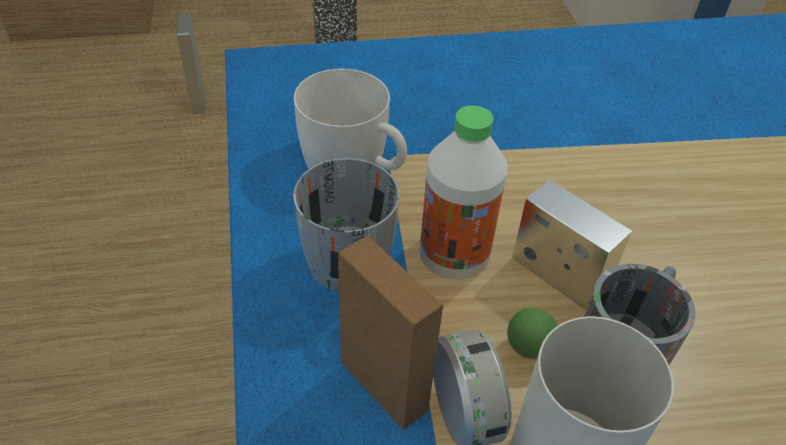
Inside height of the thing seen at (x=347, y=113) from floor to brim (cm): 7.7
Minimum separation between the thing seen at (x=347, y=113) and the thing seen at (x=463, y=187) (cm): 6.6
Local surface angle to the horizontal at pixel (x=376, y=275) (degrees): 0
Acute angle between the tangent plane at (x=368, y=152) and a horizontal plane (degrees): 86
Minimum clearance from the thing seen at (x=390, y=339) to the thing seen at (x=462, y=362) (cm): 0.8
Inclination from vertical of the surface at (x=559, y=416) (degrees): 0
